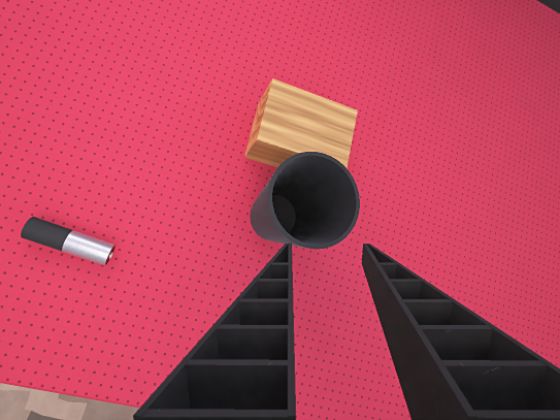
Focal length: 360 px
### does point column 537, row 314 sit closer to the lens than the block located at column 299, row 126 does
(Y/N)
N

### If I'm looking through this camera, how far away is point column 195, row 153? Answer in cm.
Roughly 34.3 cm

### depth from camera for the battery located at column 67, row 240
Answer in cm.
Roughly 28.8 cm

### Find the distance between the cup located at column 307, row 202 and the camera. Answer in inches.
Roughly 13.0 in

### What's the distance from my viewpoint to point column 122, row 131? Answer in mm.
Roughly 327 mm

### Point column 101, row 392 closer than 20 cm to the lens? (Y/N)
N

